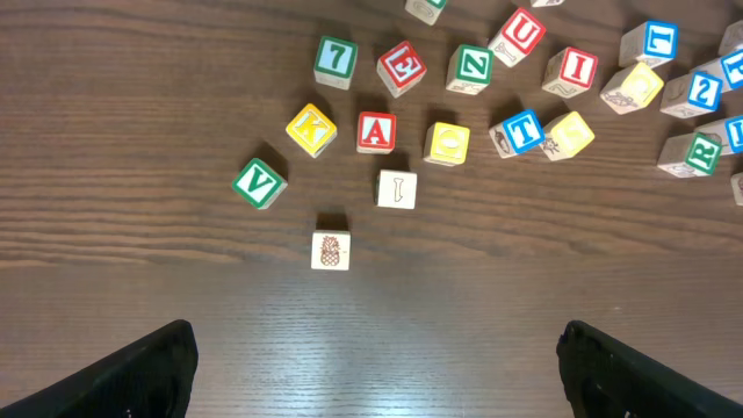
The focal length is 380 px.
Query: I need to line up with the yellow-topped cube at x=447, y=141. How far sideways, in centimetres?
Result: Should be 6.1 cm to the right.
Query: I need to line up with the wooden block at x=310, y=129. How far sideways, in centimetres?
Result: Should be 5.1 cm to the left.
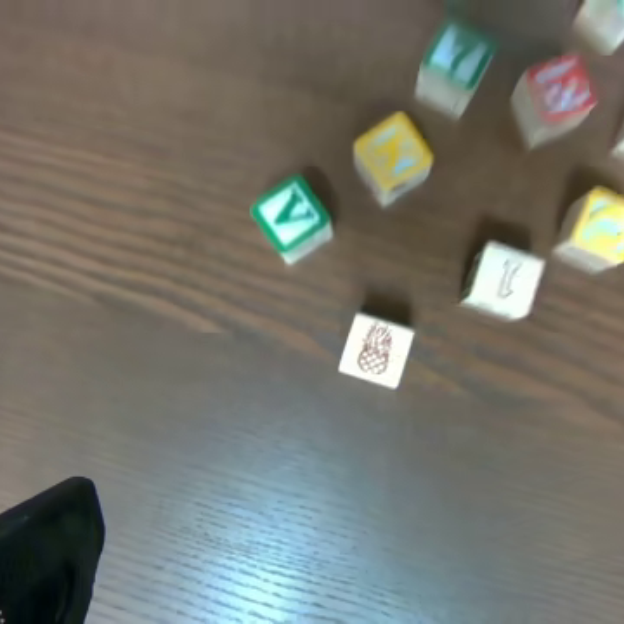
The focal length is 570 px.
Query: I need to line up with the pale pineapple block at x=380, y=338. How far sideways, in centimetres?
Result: Should be 0.5 cm to the right.
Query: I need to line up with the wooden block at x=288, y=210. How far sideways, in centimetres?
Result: Should be 4.1 cm to the left.
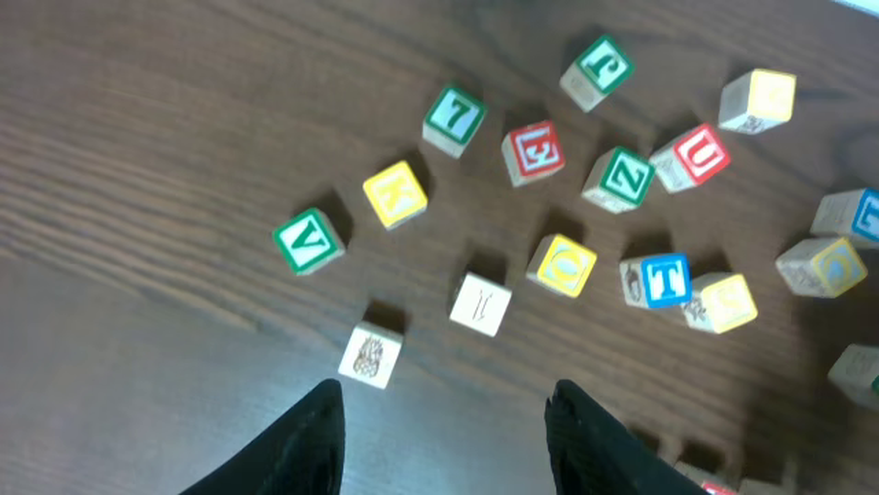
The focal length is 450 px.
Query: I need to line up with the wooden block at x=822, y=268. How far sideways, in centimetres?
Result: Should be 24.5 cm to the right.
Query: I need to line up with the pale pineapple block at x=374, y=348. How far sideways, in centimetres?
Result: Should be 4.0 cm to the left.
